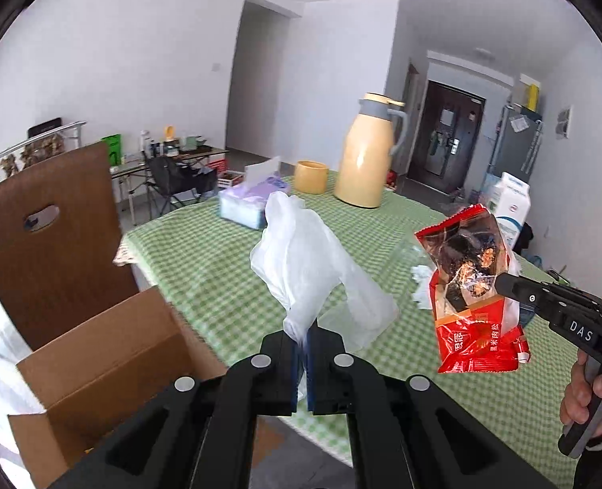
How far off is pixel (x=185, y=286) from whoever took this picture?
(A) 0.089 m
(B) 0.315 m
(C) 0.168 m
B
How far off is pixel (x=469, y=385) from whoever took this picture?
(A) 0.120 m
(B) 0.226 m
B
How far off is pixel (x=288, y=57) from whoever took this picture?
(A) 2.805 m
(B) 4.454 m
A
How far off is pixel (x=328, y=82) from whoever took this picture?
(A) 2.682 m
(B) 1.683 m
A
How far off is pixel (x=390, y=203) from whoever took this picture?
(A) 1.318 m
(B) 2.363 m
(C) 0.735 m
C
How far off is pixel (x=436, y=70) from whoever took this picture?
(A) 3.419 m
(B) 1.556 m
A
